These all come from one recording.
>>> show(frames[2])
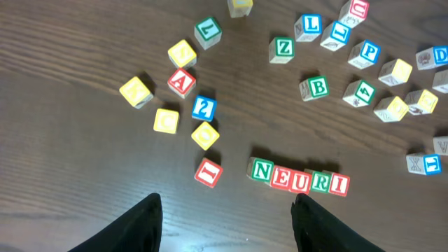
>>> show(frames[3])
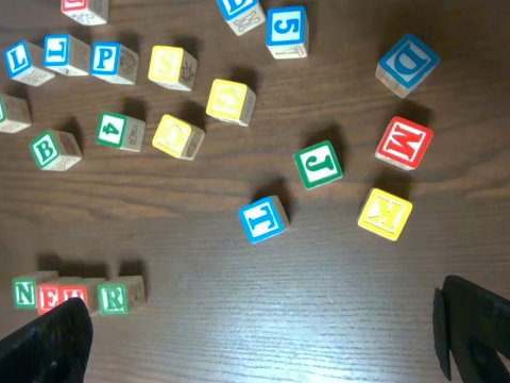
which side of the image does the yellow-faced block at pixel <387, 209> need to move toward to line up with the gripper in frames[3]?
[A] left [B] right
[A]
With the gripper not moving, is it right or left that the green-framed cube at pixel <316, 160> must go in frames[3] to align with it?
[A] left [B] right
[A]
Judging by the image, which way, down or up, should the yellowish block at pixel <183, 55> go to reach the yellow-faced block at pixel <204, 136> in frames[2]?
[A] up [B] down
[B]
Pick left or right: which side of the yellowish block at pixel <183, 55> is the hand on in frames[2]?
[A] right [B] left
[A]
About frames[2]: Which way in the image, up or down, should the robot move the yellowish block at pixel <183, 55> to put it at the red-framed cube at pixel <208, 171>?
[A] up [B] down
[B]
